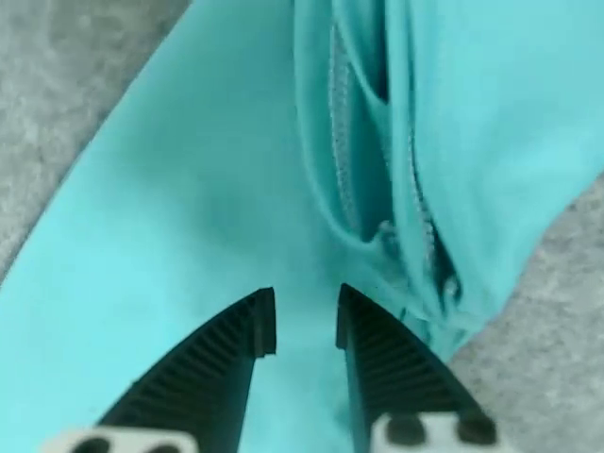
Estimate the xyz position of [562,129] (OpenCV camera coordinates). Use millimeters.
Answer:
(76, -28, 124)

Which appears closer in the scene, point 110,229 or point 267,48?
point 267,48

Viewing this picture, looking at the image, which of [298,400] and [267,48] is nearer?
[267,48]

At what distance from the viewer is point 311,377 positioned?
16.1 cm

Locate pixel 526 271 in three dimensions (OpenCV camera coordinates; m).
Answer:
(0.076, 0.015, 0.144)

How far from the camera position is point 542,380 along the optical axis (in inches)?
6.30

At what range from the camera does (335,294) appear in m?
0.148

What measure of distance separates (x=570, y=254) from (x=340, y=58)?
3.92 inches

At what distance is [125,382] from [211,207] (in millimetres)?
80

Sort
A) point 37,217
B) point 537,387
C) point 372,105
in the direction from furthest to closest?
point 537,387
point 37,217
point 372,105

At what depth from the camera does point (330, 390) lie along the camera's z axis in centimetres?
16.2

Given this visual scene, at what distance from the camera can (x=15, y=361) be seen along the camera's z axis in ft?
0.523

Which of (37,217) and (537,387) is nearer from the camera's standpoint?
(37,217)

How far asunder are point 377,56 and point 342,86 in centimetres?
1.2

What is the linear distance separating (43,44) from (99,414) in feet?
0.442

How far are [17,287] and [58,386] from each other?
0.141 feet

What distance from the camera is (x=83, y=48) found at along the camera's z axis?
12.1 centimetres

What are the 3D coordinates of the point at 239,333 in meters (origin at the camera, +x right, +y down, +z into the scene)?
(-0.016, 0.027, 0.110)

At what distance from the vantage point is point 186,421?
0.270 ft

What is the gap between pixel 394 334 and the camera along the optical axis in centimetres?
10.7

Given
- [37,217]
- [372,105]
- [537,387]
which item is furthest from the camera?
[537,387]

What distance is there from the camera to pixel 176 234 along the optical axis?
0.141m

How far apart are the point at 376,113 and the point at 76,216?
3.93 inches
